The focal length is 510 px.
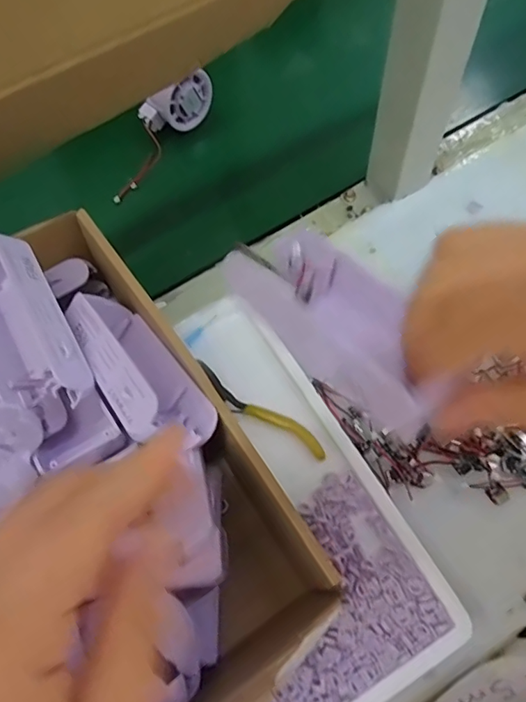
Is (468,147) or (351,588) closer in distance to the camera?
(351,588)

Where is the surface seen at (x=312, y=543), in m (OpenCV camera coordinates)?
(0.024, 0.092, 0.246)

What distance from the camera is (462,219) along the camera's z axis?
1.464 ft

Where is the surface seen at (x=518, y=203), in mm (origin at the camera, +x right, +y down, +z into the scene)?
(223, -129, 448)

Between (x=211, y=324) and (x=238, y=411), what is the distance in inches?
2.80

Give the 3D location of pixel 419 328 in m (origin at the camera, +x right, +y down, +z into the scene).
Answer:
(0.058, -0.008, 0.189)

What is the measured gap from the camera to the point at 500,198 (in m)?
0.449

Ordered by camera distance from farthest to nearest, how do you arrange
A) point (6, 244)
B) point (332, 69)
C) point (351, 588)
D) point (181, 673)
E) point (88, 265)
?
point (332, 69) → point (88, 265) → point (351, 588) → point (6, 244) → point (181, 673)

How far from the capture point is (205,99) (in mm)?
516

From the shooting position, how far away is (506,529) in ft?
1.100

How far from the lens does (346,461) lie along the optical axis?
340 mm

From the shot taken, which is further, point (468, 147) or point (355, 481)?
point (468, 147)

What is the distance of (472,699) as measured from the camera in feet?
0.837

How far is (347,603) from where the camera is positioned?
0.305 m

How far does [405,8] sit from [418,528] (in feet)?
1.109

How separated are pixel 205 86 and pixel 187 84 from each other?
22 millimetres

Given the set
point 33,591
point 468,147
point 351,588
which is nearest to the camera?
point 33,591

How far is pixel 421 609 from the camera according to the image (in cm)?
30.2

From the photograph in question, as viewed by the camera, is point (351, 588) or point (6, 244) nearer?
point (6, 244)

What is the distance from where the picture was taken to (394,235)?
1.435 ft

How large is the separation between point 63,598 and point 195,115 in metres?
0.500

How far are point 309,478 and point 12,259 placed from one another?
223 millimetres

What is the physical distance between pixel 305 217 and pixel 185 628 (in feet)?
1.119
